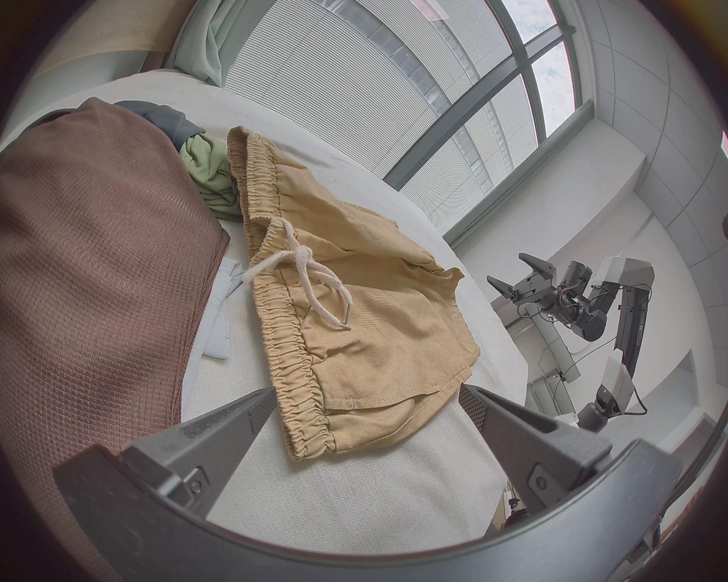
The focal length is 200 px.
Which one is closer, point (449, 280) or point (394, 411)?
point (394, 411)

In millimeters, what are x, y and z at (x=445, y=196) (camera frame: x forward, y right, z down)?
(1632, 761, -889)

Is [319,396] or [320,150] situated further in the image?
[320,150]

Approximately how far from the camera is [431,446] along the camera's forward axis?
164 mm

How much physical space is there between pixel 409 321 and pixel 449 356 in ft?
0.28

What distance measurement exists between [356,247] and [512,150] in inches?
88.05

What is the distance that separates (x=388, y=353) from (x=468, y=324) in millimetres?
384

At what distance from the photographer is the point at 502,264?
1.79 meters

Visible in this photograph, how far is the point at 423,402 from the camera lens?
18.3 cm

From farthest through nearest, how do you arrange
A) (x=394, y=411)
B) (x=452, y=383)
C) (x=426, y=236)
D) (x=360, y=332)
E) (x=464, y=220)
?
(x=464, y=220) → (x=426, y=236) → (x=452, y=383) → (x=360, y=332) → (x=394, y=411)

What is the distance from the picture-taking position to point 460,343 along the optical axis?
1.200ft

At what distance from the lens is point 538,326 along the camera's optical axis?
1837mm

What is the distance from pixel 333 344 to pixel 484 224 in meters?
2.37

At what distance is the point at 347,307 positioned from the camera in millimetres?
192

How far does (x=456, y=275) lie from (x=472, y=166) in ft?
5.31

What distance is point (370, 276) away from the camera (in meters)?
0.27

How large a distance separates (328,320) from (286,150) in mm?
433

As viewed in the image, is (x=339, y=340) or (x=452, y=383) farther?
(x=452, y=383)

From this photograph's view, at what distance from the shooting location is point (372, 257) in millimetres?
290

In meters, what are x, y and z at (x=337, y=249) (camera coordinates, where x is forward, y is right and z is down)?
(0.203, -0.028, -0.045)

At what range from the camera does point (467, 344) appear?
0.39 metres

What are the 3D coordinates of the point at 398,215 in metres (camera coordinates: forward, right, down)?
(0.723, 0.135, -0.298)

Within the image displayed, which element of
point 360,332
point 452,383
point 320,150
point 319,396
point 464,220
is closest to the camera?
point 319,396
